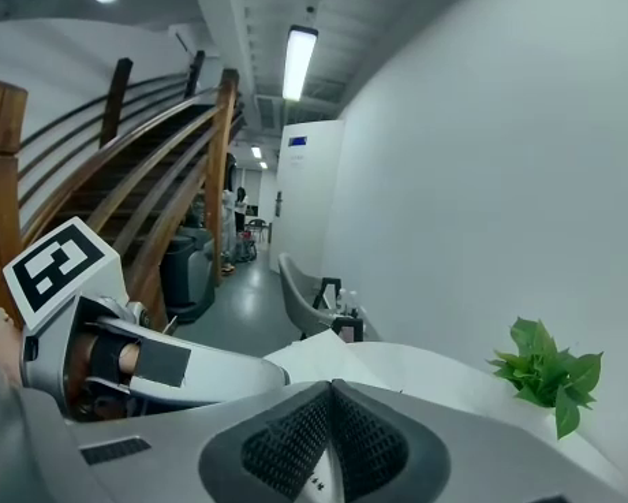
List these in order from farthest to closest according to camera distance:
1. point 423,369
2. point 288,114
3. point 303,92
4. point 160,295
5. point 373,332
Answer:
point 288,114 → point 303,92 → point 160,295 → point 373,332 → point 423,369

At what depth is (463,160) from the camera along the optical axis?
0.613m

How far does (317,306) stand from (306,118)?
3.101m

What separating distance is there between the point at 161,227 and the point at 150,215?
135 millimetres

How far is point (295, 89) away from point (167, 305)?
99.49 inches

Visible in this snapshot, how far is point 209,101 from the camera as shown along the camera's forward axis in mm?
3818

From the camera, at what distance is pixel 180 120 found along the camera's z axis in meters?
2.892

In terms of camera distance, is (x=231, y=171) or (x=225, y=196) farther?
(x=231, y=171)

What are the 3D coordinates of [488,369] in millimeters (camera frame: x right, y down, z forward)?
(495, 324, 409)

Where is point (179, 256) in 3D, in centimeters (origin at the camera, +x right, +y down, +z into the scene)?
(-108.0, 1.5, 152.1)

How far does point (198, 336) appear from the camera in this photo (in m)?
1.500

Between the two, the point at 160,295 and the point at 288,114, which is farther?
the point at 288,114

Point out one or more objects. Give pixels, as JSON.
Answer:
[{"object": "pack", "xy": [316, 469]}]

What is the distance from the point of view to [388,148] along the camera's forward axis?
1.174 m

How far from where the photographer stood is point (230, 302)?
2.152 m

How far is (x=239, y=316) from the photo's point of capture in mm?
1929

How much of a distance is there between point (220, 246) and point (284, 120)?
236.9 centimetres

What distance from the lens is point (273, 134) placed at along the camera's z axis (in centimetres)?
404.0
